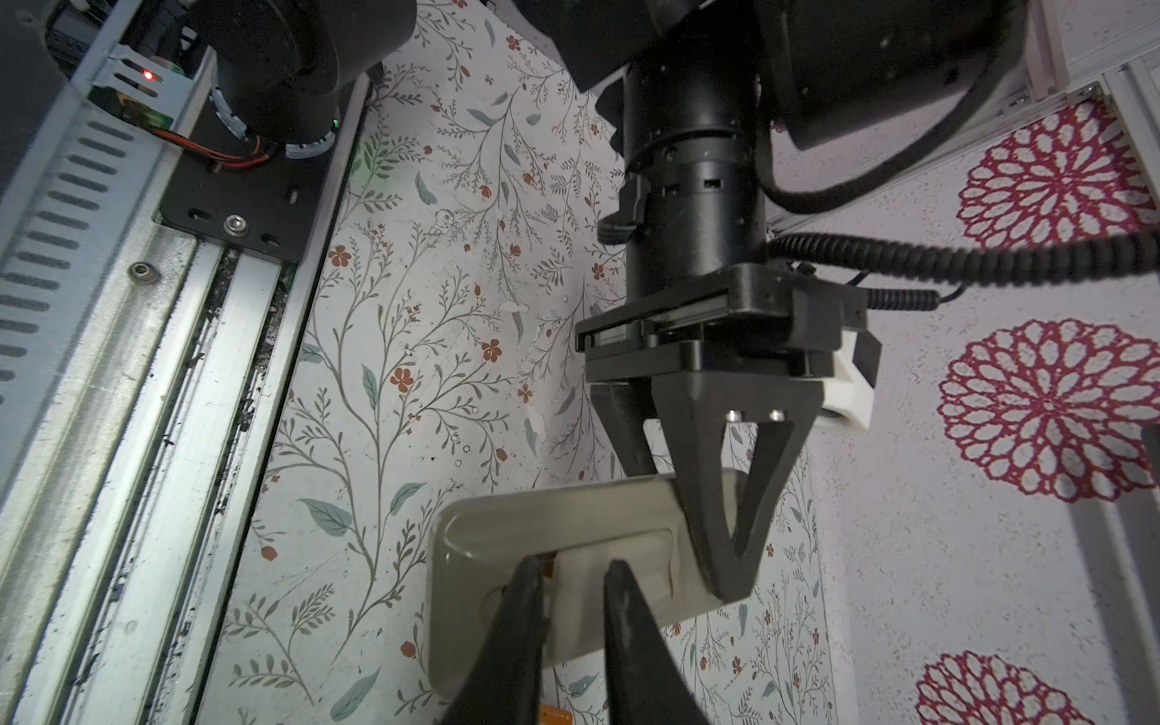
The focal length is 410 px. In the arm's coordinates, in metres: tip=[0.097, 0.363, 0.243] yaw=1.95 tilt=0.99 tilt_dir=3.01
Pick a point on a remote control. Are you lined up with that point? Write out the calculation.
Remote control: at (579, 596)
Going straight down, the gripper lands at: (366, 537)
Offset right in the picture ≈ 0.020 m
Offset up in the picture ≈ -0.008 m
Picture right, in the arm's axes = (cos(yaw), sin(yaw)) = (cos(1.95), sin(1.95)) = (-0.370, 0.929)
Picture up, in the arm's axes = (-sin(yaw), cos(yaw)) = (-0.929, -0.370)
Move = offset right · picture right + offset up · picture up = 0.020 · (-0.370, 0.929) + (-0.008) · (-0.929, -0.370) = (0.000, 0.022) m
New position = tip + move = (0.097, 0.363) + (0.000, 0.022) = (0.097, 0.385) m
Distance to move = √(0.000² + 0.022²) = 0.022 m
Lined up (within 0.02 m)? 0.022 ≥ 0.02, so no
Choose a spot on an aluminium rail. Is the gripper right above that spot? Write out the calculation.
Aluminium rail: at (189, 377)
Going straight down, the gripper lands at: (366, 537)
Offset right in the picture ≈ -0.104 m
Offset up in the picture ≈ 0.081 m
Picture right, in the arm's axes = (cos(yaw), sin(yaw)) = (cos(1.95), sin(1.95)) = (-0.370, 0.929)
Picture up, in the arm's axes = (-sin(yaw), cos(yaw)) = (-0.929, -0.370)
Move = offset right · picture right + offset up · picture up = -0.104 · (-0.370, 0.929) + 0.081 · (-0.929, -0.370) = (-0.037, -0.127) m
New position = tip + move = (0.097, 0.363) + (-0.037, -0.127) = (0.060, 0.236) m
Distance to move = √((-0.037)² + (-0.127)²) = 0.132 m
Lined up (within 0.02 m)? 0.132 ≥ 0.02, so no
